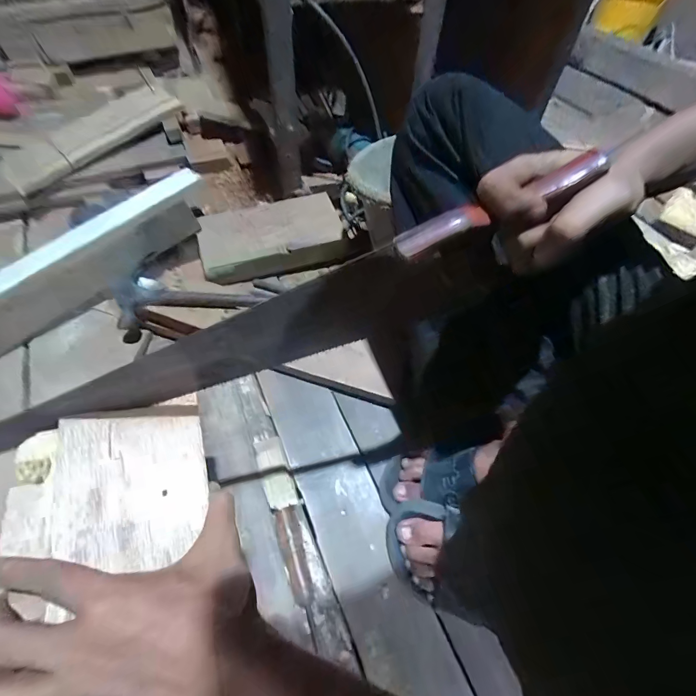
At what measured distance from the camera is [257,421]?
54.7cm

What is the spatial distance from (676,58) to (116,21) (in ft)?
6.689

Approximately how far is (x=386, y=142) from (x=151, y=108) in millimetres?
600

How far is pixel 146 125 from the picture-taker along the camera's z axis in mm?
805

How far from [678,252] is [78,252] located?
106.1 cm

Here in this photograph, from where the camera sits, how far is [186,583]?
22.8 centimetres

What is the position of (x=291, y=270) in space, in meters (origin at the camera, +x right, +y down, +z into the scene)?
(-0.114, -0.157, 0.705)

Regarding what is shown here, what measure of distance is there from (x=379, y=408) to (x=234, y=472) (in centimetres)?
23.5

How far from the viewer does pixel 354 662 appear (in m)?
0.406

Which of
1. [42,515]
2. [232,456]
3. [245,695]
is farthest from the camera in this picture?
[232,456]

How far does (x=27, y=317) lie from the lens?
0.582 meters

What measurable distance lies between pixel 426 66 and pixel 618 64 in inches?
55.88

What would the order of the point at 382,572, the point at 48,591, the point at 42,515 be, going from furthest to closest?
the point at 382,572 > the point at 42,515 > the point at 48,591

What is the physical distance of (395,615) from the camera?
43.0 cm

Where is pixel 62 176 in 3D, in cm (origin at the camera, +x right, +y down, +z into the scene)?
(-59.6, -35.7, 72.9)

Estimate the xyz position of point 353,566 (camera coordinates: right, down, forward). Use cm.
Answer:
(0.6, 28.1, 45.0)

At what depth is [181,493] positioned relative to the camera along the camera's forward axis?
29.3 centimetres

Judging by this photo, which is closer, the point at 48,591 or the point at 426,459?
the point at 48,591

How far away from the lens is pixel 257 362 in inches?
12.34

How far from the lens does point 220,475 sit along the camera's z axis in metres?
0.473

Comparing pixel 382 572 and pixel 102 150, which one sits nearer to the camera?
pixel 382 572

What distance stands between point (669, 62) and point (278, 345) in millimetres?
2113
